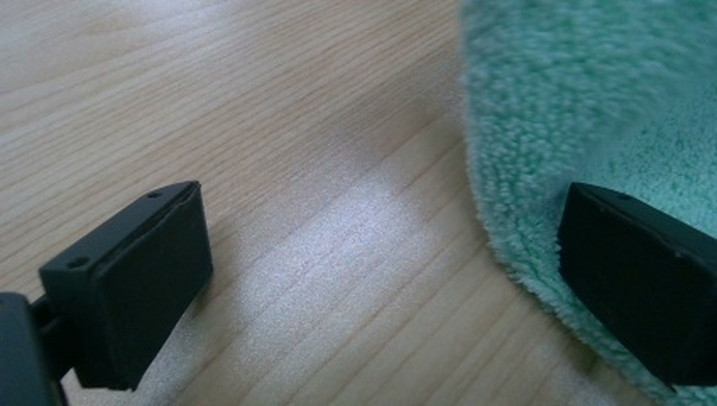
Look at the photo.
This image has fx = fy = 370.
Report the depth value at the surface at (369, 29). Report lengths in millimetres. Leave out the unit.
132

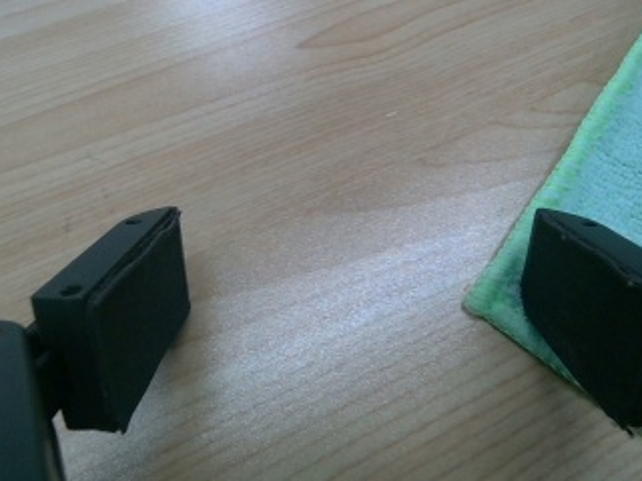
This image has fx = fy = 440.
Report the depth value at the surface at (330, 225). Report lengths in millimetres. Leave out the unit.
110

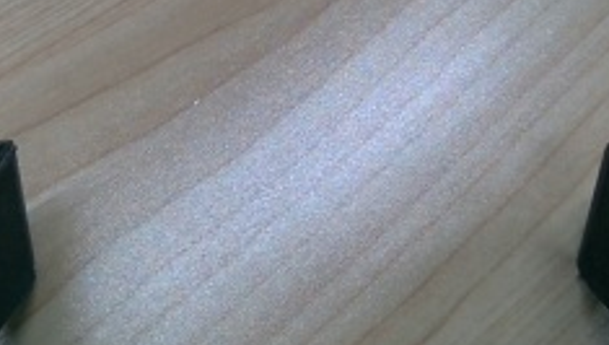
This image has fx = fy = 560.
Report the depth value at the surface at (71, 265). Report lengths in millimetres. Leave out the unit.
95

